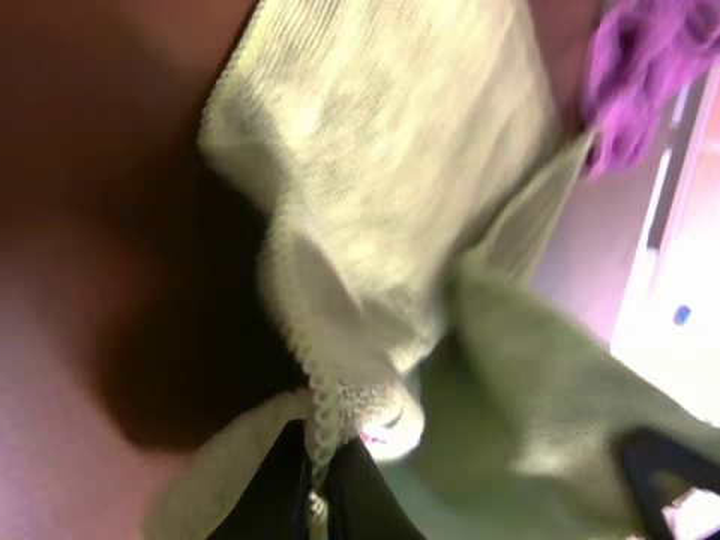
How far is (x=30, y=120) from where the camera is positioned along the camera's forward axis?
93mm

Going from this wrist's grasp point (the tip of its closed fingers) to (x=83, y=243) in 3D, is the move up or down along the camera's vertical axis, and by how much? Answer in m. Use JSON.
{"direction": "up", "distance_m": 0.040}

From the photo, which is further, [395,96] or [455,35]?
[455,35]

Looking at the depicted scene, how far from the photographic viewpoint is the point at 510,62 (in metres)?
0.241

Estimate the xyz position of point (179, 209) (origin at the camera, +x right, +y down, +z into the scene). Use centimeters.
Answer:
(-4.8, -1.6, 12.5)

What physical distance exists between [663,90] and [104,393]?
0.460 meters

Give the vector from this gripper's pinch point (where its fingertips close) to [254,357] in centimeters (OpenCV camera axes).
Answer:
(-2.6, -0.4, 6.8)

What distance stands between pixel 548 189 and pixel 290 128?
215 millimetres

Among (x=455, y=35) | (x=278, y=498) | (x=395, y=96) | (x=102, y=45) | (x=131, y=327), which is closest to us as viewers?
(x=278, y=498)

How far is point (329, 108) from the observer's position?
0.154 meters

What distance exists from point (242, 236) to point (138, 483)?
0.261ft

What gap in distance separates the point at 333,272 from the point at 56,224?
7.8 centimetres

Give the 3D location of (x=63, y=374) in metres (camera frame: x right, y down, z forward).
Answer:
(-0.072, 0.025, 0.112)

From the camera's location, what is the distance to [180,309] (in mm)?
134

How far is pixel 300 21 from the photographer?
0.452ft

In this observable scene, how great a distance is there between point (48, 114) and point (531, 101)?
0.243 metres

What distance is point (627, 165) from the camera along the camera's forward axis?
429mm

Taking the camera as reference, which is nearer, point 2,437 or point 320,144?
point 2,437

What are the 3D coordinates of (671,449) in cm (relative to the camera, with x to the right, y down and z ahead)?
(10.8, 6.3, 17.9)

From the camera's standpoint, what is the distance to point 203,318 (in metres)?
0.141

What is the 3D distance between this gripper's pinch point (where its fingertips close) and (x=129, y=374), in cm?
6.1

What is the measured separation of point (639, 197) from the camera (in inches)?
25.09

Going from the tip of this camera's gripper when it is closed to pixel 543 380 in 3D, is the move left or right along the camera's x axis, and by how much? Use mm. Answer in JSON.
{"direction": "right", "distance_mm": 81}

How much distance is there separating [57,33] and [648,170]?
0.690m

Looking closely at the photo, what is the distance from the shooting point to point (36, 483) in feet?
0.371

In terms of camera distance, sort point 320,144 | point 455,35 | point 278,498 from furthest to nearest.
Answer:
point 455,35 → point 320,144 → point 278,498

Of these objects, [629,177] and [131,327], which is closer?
[131,327]
